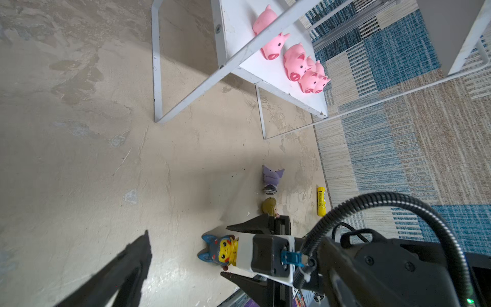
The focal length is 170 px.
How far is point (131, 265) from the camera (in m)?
0.08
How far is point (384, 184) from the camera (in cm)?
63.5
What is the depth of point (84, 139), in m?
0.20
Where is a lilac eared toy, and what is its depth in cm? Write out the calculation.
Pixel: (271, 176)
Endpoints: (269, 194), (273, 171)
Span in pixels = √((273 - 269)² + (194 - 171)²) = 23 px
Real span ≈ 5.2 cm
Depth = focal length × real span / span in pixels = 170 × 5.2 / 23 = 38.4 cm
